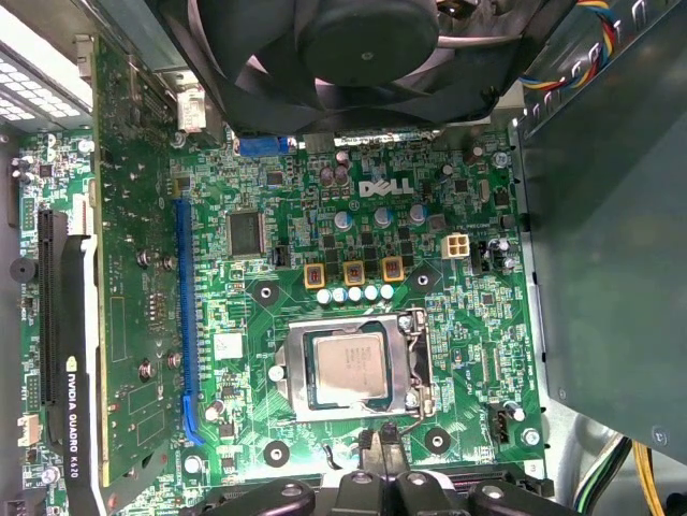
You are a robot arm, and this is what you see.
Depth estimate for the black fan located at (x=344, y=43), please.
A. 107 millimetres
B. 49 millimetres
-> A.
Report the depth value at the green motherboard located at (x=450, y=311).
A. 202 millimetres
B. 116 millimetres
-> A.
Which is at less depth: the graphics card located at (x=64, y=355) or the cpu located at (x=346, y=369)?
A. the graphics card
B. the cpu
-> A.
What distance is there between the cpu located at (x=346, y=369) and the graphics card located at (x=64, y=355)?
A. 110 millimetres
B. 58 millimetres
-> A.
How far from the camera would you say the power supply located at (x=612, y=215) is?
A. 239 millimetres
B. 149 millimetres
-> B.
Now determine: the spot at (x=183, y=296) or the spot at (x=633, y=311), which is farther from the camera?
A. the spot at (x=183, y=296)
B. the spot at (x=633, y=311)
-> A.
